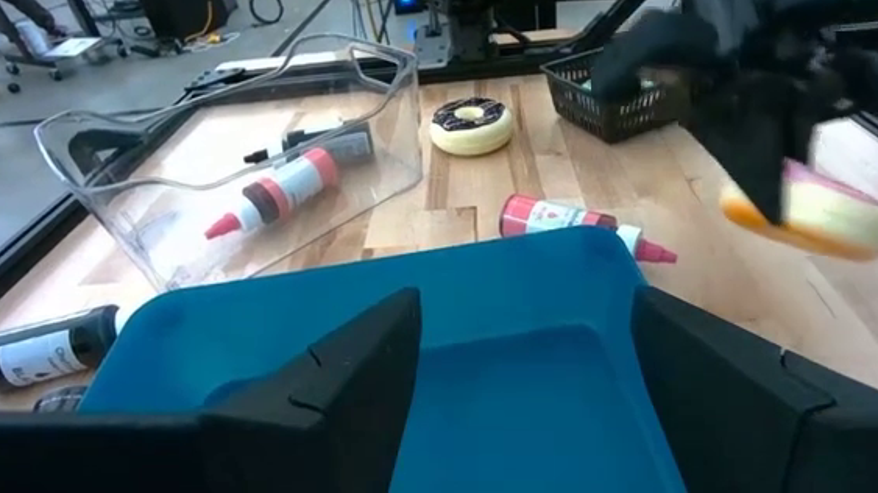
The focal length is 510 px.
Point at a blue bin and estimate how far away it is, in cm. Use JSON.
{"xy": [532, 414], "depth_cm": 26.2}
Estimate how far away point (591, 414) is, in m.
0.259
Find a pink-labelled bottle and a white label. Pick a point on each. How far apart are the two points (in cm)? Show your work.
Pink-labelled bottle: at (529, 217), depth ≈ 35.0 cm
White label: at (36, 359), depth ≈ 29.2 cm
Offset in the image plane ≈ 30.4 cm
Depth offset = 35.0 - 29.2 = 5.8 cm
Distance = √(offset in the image plane² + depth offset²) = √(30.4² + 5.8²) = 30.9 cm
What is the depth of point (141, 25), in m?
4.024
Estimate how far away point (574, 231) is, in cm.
27.7
